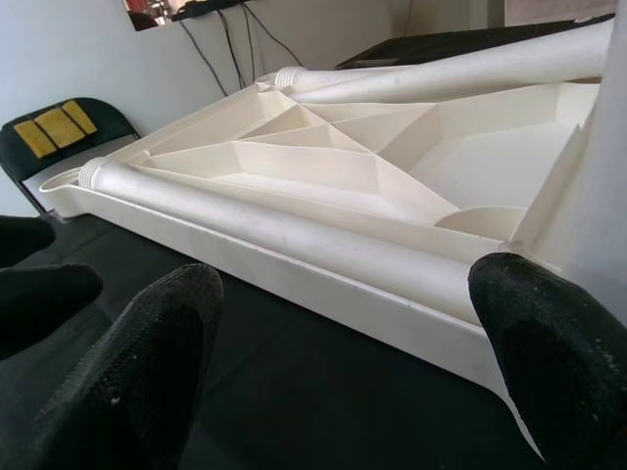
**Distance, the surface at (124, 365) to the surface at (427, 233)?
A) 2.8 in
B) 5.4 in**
B

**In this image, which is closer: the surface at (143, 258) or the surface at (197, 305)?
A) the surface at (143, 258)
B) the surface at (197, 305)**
B

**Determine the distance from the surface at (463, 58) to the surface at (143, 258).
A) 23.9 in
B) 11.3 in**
B

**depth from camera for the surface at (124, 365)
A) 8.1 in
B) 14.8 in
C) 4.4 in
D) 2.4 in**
D

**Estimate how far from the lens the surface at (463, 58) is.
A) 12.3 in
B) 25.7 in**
A

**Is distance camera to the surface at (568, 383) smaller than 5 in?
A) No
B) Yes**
B

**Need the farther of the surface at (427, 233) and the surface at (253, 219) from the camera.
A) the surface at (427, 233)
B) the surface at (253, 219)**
B

